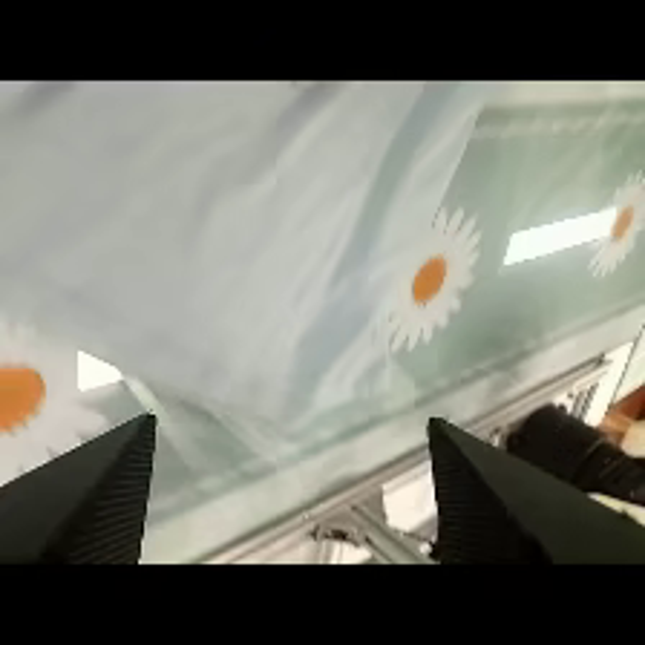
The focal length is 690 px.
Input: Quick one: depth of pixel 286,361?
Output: Looks like 17.6 inches.
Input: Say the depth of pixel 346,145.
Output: I'd say 15.7 inches.
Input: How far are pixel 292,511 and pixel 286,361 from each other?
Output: Somewhere around 5.6 inches.
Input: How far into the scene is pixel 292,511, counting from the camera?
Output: 20.7 inches, roughly.
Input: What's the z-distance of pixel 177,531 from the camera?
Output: 17.6 inches from the camera.
